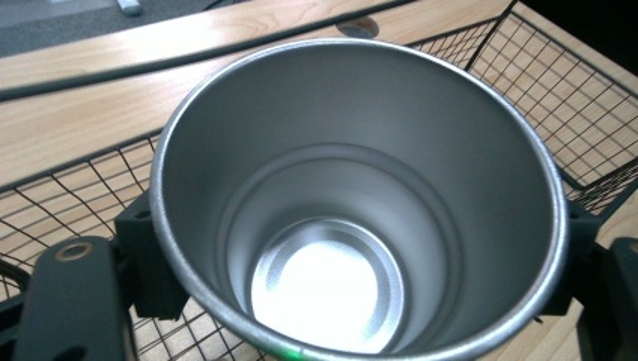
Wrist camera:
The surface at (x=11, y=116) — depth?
around 0.234m
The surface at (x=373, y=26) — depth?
around 0.360m
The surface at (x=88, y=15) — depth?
around 1.310m
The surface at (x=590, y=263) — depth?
around 0.068m
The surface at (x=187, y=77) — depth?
around 0.277m
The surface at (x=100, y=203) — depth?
around 0.209m
